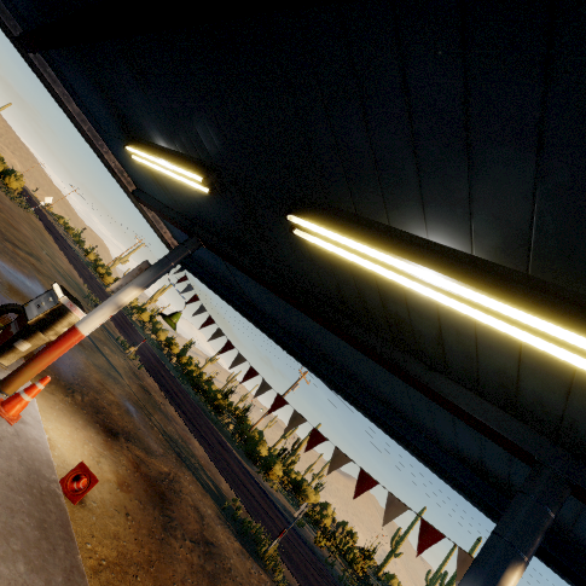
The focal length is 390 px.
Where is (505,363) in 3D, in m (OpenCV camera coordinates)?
(1.61, 0.52, 2.90)

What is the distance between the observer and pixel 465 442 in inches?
186

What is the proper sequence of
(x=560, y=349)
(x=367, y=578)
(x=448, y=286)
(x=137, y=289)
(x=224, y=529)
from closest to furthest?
1. (x=560, y=349)
2. (x=448, y=286)
3. (x=137, y=289)
4. (x=224, y=529)
5. (x=367, y=578)

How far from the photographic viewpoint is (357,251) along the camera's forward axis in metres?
3.18

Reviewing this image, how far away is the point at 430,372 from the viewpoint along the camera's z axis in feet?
12.8

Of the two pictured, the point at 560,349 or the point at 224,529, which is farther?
the point at 224,529

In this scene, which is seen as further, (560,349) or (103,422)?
(103,422)

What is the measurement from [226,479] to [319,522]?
19.6 m

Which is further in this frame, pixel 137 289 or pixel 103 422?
pixel 103 422

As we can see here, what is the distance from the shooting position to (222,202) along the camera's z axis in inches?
211

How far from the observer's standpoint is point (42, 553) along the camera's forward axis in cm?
439

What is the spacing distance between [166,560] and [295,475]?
4748 centimetres

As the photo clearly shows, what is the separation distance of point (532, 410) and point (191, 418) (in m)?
20.0

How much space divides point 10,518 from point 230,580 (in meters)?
5.54

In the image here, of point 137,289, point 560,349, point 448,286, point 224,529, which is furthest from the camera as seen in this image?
point 224,529

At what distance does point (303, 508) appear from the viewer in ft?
40.4

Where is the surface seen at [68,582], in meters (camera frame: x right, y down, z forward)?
(-2.39, 3.07, 4.39)

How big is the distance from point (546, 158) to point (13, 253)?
2010cm

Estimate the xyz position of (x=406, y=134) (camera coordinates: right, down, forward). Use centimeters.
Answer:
(63, -88, 207)

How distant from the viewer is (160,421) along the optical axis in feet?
47.5

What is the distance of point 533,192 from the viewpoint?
68.8 inches

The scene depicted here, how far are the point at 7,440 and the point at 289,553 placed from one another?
40.7 feet

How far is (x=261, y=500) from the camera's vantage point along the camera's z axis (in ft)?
62.7
